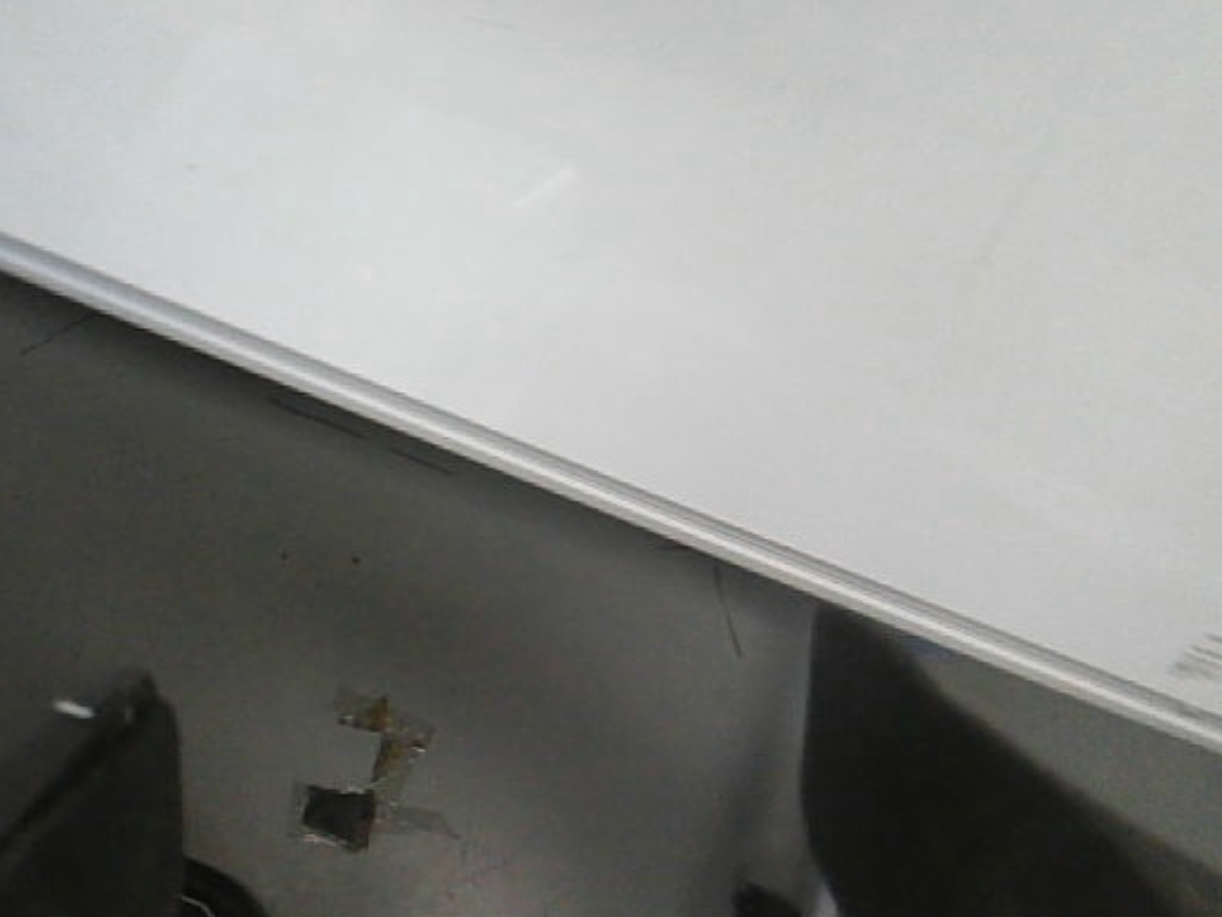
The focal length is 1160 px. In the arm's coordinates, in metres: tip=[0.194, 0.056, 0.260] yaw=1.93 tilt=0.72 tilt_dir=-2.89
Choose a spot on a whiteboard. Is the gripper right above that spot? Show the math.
Whiteboard: at (793, 228)
Going straight down, the gripper lands at: (406, 847)
Gap right in the image ≈ 0.117 m
Gap up in the image ≈ 0.179 m
Image right, in the arm's axes = (cos(yaw), sin(yaw)) = (cos(1.93), sin(1.93)) = (-0.352, 0.936)
Image up, in the arm's axes = (-sin(yaw), cos(yaw)) = (-0.936, -0.352)
Move = gap right × image right + gap up × image up = 0.117 × (-0.352, 0.936) + 0.179 × (-0.936, -0.352) = (-0.209, 0.047) m
New position = tip + move = (0.194, 0.056) + (-0.209, 0.047) = (-0.015, 0.103) m
Distance to move = √((-0.209)² + 0.047²) = 0.214 m
Lined up (within 0.02 m)? 0.214 ≥ 0.02, so no
